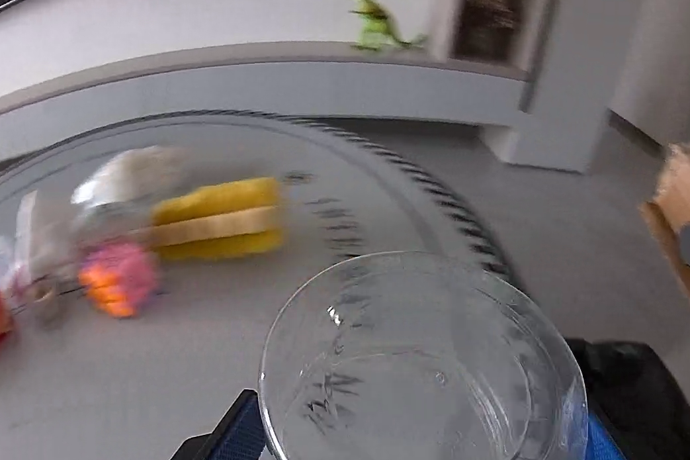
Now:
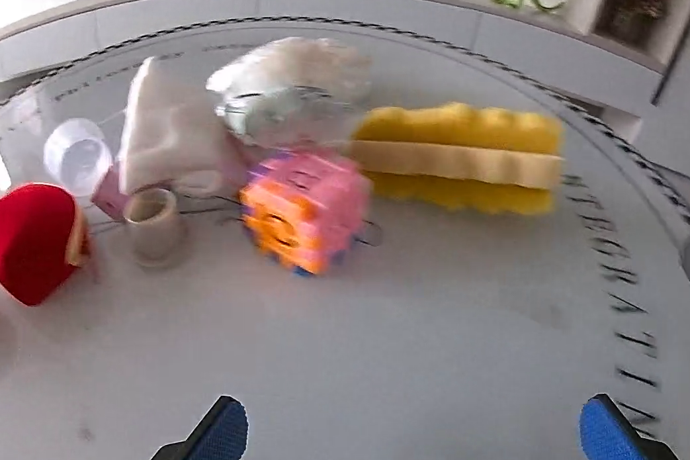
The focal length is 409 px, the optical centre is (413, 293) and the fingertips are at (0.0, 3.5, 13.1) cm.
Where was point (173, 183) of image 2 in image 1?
[52, 275]
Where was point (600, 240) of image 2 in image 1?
[343, 255]
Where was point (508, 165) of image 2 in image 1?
[231, 222]
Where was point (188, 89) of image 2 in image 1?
[58, 209]
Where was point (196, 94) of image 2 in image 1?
[64, 212]
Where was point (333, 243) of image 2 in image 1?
[134, 298]
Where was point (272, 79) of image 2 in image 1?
[117, 187]
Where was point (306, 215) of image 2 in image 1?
[112, 283]
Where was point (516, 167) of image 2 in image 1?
[237, 222]
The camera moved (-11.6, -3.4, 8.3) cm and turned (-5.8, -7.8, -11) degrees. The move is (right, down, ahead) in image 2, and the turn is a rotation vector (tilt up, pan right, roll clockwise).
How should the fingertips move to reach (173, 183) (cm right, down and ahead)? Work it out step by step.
Same point in image 1: (52, 275)
Lens distortion: too large to triangulate
Estimated depth ≈ 16.1 cm
Right of the camera ≈ -11.1 cm
Down from the camera ≈ -5.1 cm
Offset = (right, down, depth) - fingertips = (-11.1, -5.1, 16.1) - (0.0, 3.5, 13.1) = (-11.1, -8.6, 3.0) cm
If I closed now, would that point be between the fingertips? no
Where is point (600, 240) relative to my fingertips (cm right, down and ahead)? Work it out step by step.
Same point in image 1: (343, 255)
Lens distortion: too large to triangulate
Estimated depth ≈ 22.8 cm
Right of the camera ≈ 11.3 cm
Down from the camera ≈ -3.2 cm
Offset = (right, down, depth) - fingertips = (11.3, -3.2, 22.8) - (0.0, 3.5, 13.1) = (11.3, -6.7, 9.7) cm
If I closed now, would that point be between the fingertips? no
